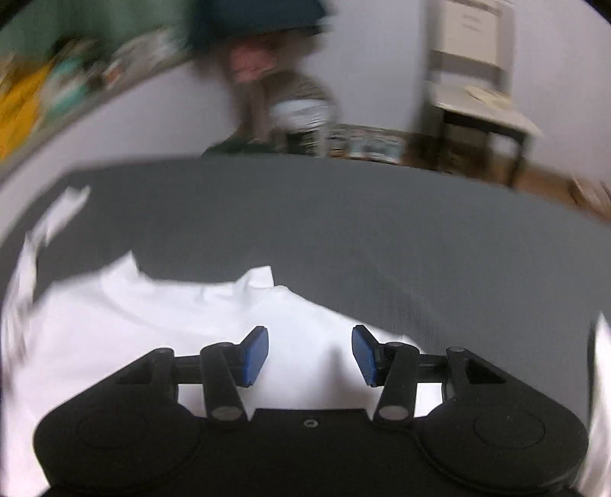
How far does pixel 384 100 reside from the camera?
1.397 metres

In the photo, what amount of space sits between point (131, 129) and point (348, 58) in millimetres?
1157

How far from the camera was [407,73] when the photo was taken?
48.72 inches

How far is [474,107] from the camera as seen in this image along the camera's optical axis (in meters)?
1.053

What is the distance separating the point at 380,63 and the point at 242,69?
740mm

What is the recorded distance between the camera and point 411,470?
4.1cm

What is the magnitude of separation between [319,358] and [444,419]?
8.55 inches

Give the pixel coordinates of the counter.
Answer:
(343, 229)

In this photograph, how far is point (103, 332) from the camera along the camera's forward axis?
274 mm

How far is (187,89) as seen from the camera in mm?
1081

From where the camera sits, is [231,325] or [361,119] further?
[361,119]

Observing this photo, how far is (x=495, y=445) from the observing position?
4.0 cm

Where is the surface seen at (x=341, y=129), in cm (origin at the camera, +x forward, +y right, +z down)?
(160.5, 18.7, -83.8)

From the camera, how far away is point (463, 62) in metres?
1.065

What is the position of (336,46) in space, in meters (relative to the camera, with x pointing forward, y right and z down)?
(1.204, 0.138, -1.184)

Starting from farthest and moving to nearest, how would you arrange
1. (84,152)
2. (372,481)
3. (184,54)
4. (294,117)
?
(294,117), (184,54), (84,152), (372,481)

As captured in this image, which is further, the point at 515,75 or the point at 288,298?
the point at 515,75

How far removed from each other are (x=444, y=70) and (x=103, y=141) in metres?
1.609
